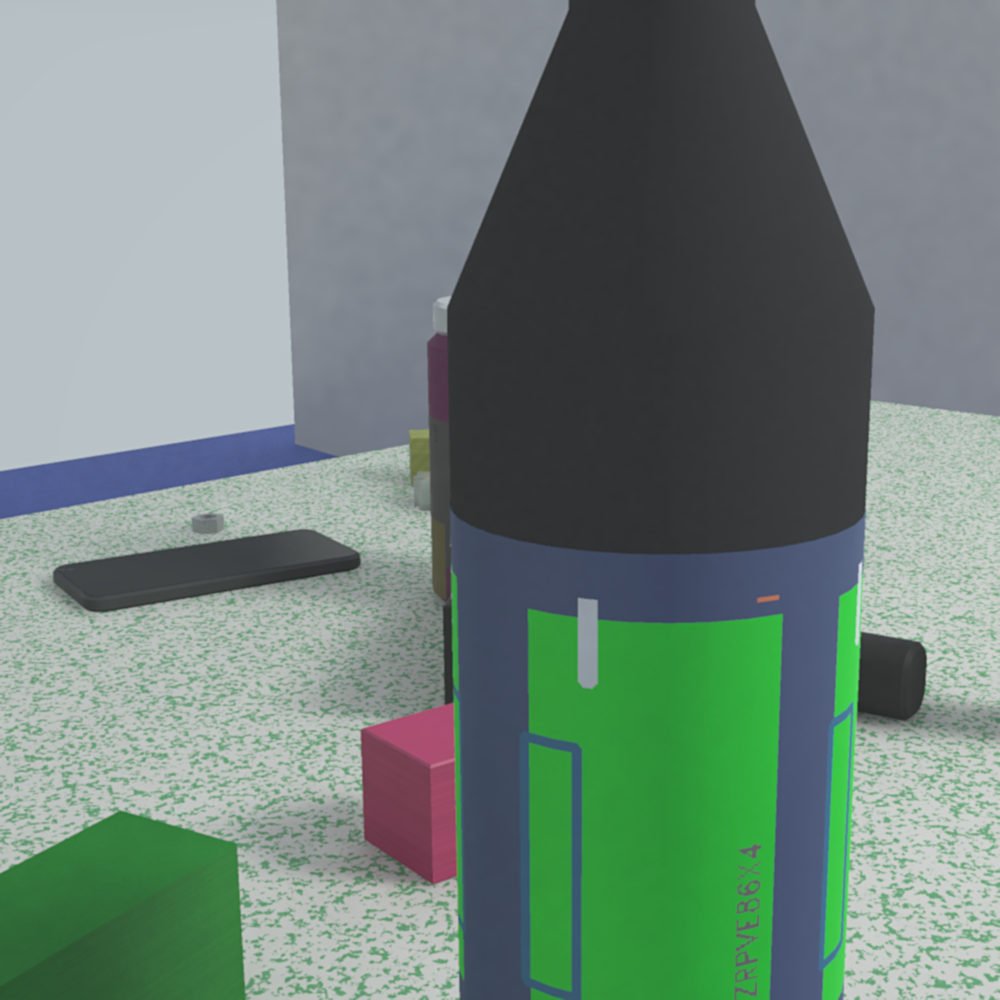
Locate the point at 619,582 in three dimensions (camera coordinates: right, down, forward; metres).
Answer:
(0.019, 0.013, 0.239)

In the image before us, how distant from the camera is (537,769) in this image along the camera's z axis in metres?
0.254

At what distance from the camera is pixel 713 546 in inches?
9.34

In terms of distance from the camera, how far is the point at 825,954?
10.59 inches

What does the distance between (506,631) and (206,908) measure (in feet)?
0.503

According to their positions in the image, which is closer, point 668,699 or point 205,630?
point 668,699

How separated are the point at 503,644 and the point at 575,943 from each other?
5.4cm

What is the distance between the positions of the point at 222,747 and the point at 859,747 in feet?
0.771

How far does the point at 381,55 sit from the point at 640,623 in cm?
496.0

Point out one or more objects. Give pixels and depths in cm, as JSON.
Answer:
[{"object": "nut", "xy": [208, 523], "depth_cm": 85.9}]

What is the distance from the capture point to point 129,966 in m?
0.341

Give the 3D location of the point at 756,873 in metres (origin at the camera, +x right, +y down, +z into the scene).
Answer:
(0.044, 0.064, 0.253)

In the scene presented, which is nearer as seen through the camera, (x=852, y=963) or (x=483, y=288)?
(x=483, y=288)

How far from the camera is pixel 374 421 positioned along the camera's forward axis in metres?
5.322

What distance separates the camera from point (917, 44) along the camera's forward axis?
3256 millimetres

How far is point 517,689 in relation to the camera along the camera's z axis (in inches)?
9.96

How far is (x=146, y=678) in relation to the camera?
622mm

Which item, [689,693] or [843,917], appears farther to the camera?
[843,917]
